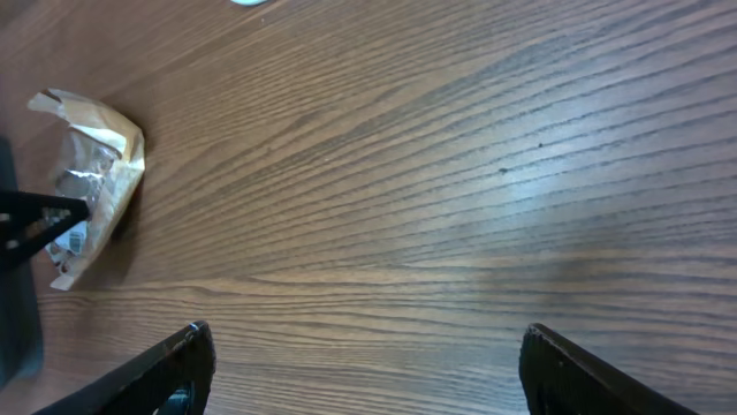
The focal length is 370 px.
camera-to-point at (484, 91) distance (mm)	227
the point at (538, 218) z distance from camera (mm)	214
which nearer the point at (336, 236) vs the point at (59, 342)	point at (336, 236)
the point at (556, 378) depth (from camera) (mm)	78
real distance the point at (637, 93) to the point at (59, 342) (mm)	630
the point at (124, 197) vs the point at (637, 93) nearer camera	point at (637, 93)
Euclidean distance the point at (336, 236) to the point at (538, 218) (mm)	136
